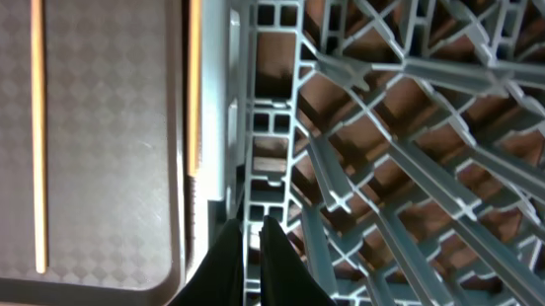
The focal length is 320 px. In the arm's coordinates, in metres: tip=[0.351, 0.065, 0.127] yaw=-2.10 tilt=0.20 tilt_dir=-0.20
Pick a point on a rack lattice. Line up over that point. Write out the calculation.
Rack lattice: pixel (395, 100)
Going straight down, the gripper lands at: (257, 136)
Offset right in the picture ≈ 0.089 m
Offset up in the picture ≈ 0.023 m
Picture right, in the arm's axes = (cos(yaw), sin(yaw)) = (cos(-2.10), sin(-2.10)) = (-0.505, -0.863)
Picture up, in the arm's axes = (-sin(yaw), cos(yaw)) = (0.863, -0.505)
Move = offset right × picture right + offset up × picture up = 0.089 × (-0.505, -0.863) + 0.023 × (0.863, -0.505) = (-0.025, -0.088) m
Target = tip + move = (0.351, 0.065) + (-0.025, -0.088) = (0.326, -0.023) m
Distance to move = √((-0.025)² + (-0.088)²) = 0.091 m
Already lined up (within 0.02 m)? 0.091 ≥ 0.02, so no
